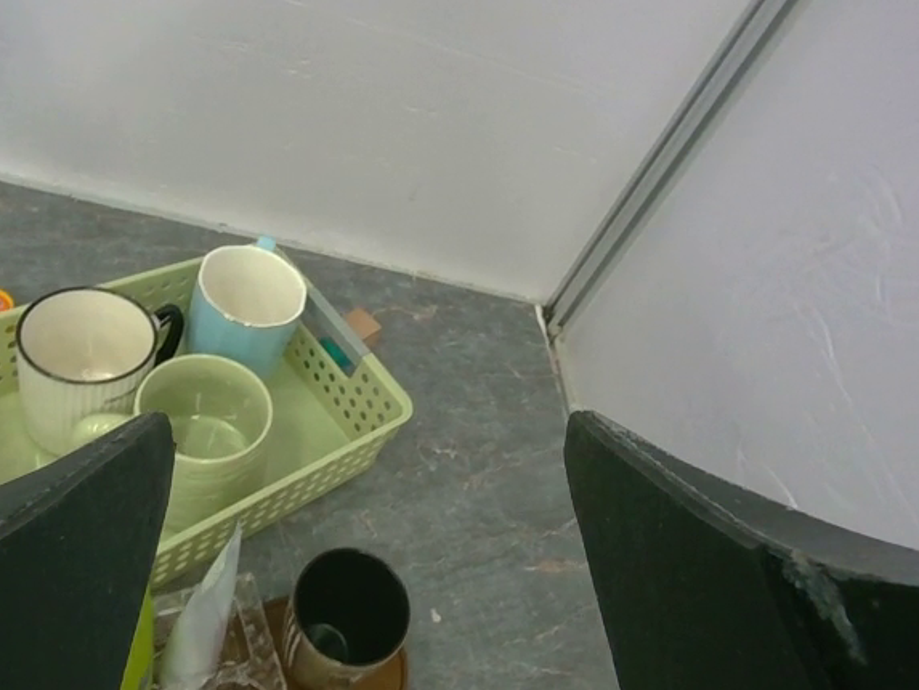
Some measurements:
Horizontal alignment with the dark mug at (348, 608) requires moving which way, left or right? Confirmed: left.
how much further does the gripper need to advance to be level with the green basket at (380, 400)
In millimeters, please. Something like 226mm.
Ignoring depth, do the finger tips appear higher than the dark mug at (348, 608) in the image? Yes.
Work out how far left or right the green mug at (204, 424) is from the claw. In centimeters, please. My estimate is 12.7cm left.
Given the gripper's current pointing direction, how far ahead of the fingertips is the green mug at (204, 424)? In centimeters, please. About 20.3cm, forward only.
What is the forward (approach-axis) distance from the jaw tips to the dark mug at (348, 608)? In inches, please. Approximately 2.4in.
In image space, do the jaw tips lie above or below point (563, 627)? The jaw tips appear above point (563, 627) in the photo.
